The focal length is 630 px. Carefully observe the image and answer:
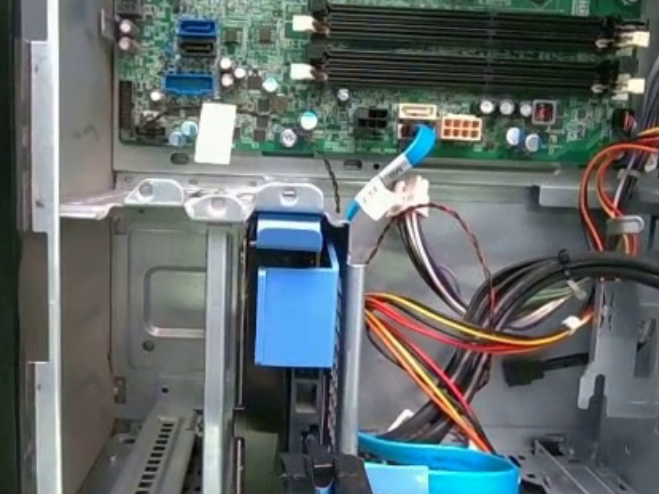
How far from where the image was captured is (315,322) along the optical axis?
6.46 inches

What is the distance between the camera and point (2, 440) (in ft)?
0.47

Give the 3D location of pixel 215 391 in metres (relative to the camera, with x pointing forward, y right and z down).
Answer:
(0.167, -0.031, 0.039)

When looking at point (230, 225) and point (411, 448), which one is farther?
point (411, 448)

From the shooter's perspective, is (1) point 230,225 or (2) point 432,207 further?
(2) point 432,207

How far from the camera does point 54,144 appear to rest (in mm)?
142

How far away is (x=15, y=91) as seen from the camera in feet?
0.44

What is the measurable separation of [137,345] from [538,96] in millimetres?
230

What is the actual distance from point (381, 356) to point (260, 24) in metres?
0.17

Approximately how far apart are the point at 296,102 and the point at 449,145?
0.08m

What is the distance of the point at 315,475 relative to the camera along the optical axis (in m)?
0.15

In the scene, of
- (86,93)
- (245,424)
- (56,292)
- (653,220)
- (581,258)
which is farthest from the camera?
(653,220)

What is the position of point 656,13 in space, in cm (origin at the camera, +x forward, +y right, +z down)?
(31.4, 15.8, -11.3)

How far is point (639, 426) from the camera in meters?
0.30

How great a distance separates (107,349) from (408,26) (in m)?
0.21

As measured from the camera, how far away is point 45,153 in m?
0.14

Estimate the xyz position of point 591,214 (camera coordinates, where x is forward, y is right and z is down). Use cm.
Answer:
(30.7, 12.3, -1.6)

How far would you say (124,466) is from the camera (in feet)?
0.83

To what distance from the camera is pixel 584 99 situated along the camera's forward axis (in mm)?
307

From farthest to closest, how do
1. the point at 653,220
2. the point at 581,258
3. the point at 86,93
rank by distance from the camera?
the point at 653,220, the point at 581,258, the point at 86,93

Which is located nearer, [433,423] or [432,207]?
[433,423]

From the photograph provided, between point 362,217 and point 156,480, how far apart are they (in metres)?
0.15

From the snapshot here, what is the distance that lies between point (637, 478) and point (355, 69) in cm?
22.8
